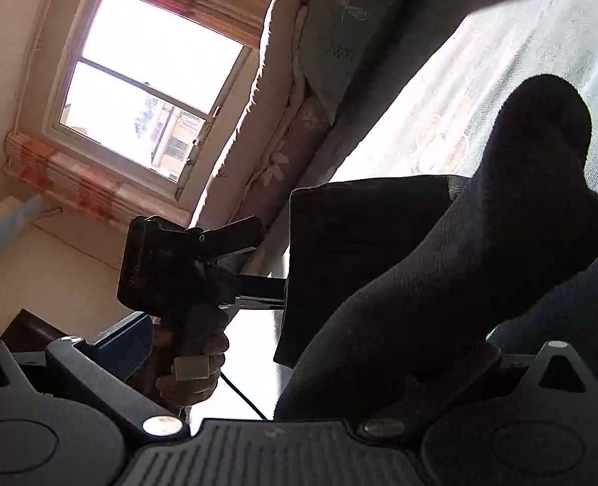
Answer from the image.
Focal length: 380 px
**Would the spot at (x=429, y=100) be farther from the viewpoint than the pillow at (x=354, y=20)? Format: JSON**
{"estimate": false}

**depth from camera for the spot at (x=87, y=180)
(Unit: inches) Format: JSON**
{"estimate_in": 102.7}

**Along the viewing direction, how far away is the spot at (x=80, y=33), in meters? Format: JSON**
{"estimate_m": 2.215}

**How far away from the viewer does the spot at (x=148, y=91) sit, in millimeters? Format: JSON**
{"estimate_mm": 2518}

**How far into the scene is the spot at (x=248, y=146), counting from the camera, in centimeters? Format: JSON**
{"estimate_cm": 105.1}

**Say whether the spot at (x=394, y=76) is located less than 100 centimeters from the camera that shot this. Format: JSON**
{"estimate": true}

